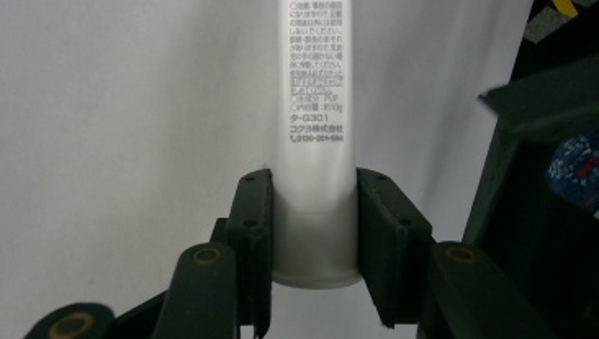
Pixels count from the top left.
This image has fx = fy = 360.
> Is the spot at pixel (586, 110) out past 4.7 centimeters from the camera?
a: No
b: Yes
b
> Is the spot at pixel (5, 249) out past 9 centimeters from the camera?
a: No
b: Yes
b
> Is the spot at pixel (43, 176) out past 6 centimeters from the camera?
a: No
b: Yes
b
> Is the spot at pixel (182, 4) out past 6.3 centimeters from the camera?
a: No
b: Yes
b
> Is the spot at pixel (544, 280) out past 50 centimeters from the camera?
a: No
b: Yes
a
